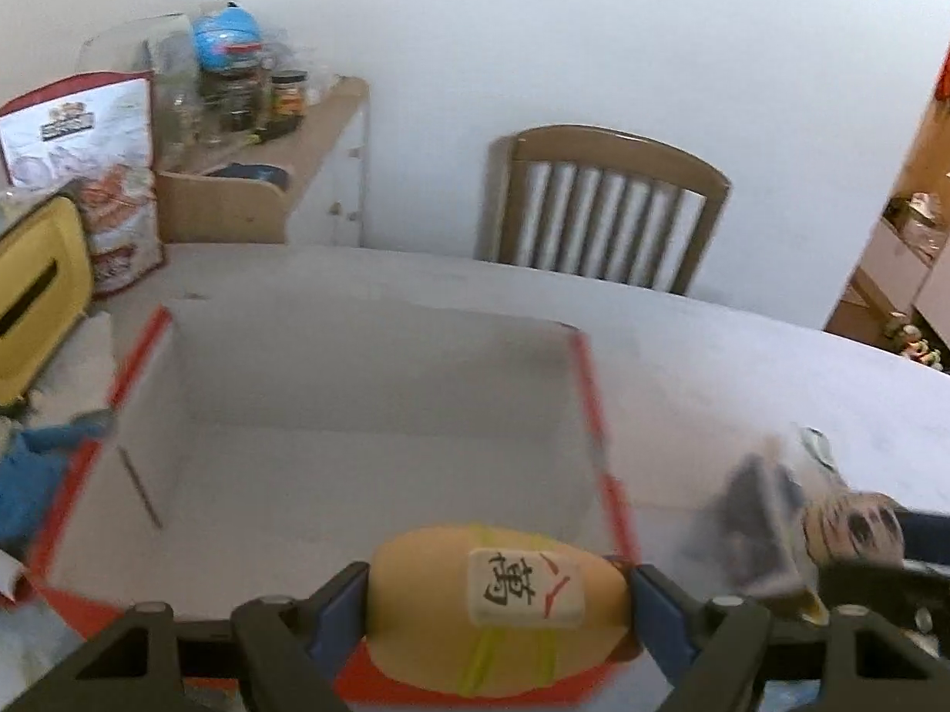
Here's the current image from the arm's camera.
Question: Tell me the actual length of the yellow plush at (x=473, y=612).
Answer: 6.3 centimeters

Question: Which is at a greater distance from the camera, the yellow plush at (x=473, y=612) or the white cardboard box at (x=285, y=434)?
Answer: the white cardboard box

